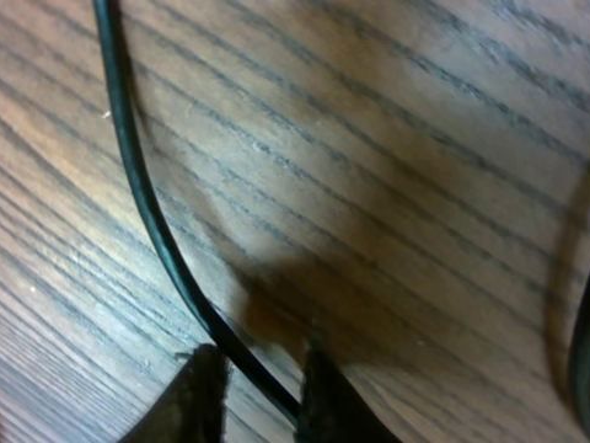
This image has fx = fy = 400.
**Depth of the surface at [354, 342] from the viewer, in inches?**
4.0

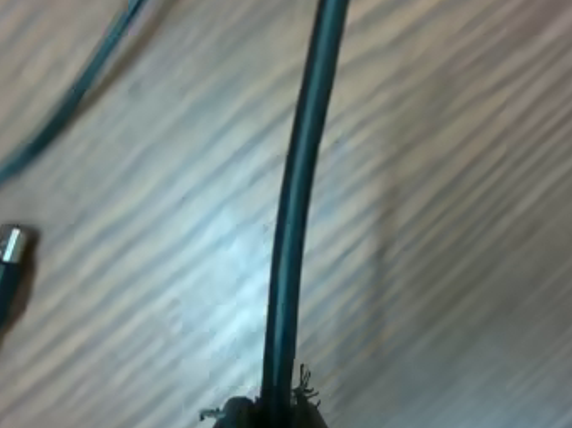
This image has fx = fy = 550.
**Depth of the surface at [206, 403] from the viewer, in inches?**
7.5

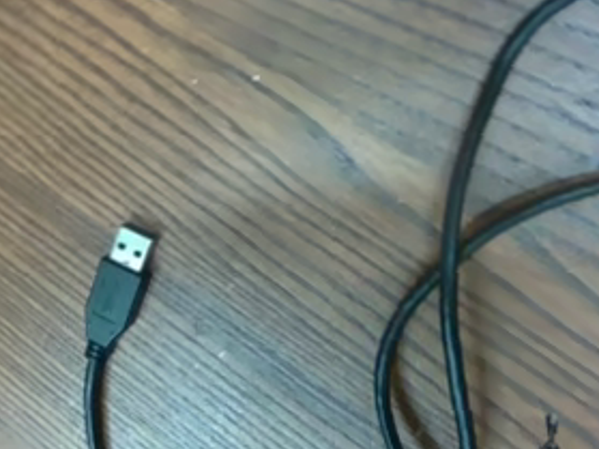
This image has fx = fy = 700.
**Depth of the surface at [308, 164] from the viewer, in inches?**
8.2

